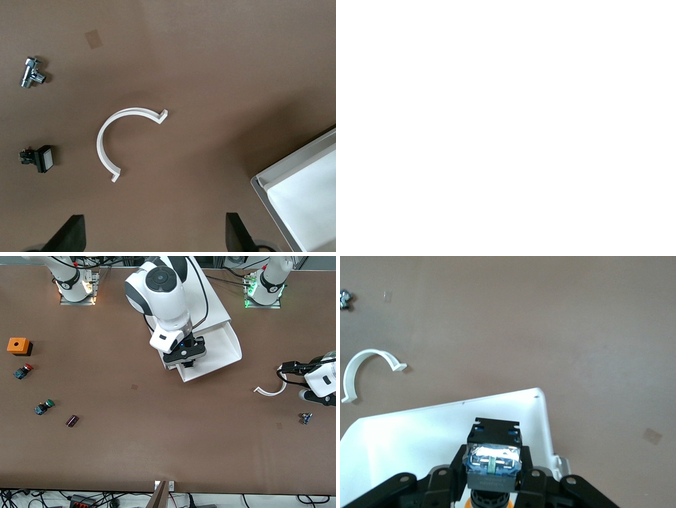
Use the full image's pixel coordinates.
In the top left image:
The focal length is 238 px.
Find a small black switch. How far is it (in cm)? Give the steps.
Position in the image: (38, 159)
Opposite edges: (20, 162), (52, 157)
Size in pixels = sqrt((52 - 20)^2 + (162 - 157)^2) = 32 px
Real size ≈ 6.5 cm
Depth = focal length * real size / size in pixels = 238 * 6.5 / 32 = 48.3 cm
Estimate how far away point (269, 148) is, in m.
0.544
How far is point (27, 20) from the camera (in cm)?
41.5
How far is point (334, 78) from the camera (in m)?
0.491
